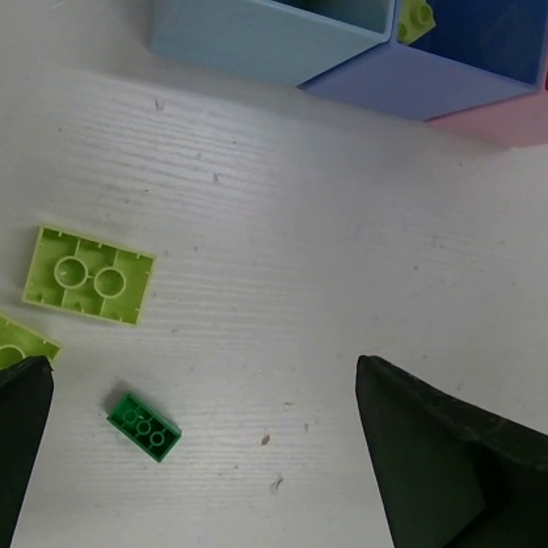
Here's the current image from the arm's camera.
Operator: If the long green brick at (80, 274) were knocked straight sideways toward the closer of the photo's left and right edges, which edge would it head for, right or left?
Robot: left
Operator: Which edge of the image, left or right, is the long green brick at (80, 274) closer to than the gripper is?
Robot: left
